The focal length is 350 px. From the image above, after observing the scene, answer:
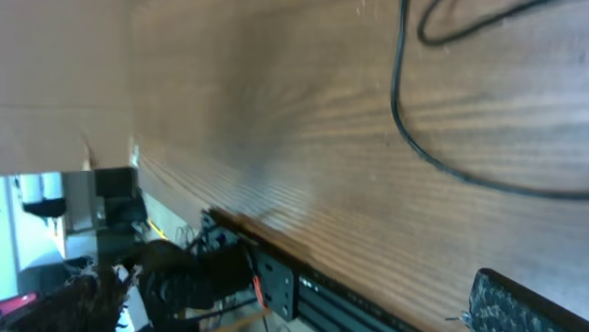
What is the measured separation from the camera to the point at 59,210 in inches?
51.24

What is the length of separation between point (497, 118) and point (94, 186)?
4.01m

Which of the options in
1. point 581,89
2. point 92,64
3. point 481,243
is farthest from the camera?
point 92,64

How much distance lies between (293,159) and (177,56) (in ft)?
1.20

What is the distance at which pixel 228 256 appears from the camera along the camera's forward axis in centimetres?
43.6

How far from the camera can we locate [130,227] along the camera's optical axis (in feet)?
12.55

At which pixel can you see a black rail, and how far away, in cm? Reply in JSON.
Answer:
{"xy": [316, 287], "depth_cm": 38.0}

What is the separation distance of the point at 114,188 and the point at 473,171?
4036 mm

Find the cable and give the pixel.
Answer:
(393, 92)

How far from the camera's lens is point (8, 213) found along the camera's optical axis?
3.28m

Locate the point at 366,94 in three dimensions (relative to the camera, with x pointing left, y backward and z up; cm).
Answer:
(-6.7, -32.2, 6.6)

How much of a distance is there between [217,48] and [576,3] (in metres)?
0.44

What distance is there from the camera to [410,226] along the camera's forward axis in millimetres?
302

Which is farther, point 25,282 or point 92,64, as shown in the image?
point 25,282

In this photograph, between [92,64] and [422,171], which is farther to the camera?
[92,64]

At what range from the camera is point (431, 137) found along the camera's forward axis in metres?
0.28

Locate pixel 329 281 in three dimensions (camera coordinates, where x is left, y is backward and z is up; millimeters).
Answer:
(-38, -383, -125)

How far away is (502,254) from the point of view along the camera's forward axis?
247mm

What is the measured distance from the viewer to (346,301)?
13.75 inches
